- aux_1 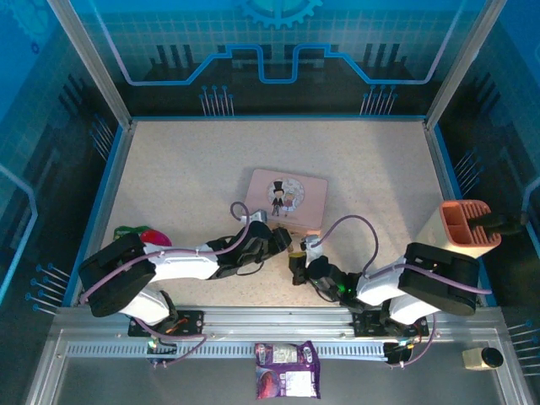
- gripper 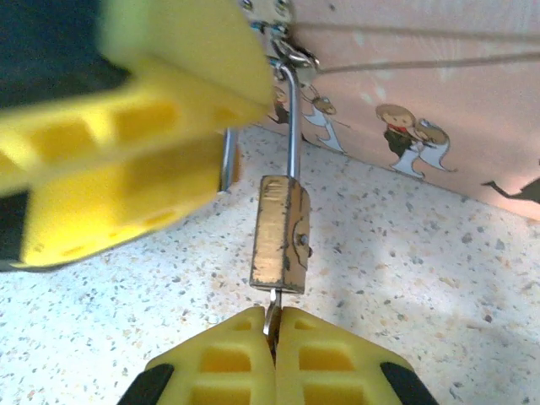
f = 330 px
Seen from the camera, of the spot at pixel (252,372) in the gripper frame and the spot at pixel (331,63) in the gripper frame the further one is the spot at pixel (331,63) in the gripper frame.
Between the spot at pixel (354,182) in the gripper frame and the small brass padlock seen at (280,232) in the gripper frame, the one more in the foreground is the small brass padlock seen at (280,232) in the gripper frame.
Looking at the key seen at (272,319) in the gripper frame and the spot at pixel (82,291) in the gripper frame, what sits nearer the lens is the key seen at (272,319) in the gripper frame.
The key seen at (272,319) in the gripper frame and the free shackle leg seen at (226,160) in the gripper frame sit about 1.9 in from each other.
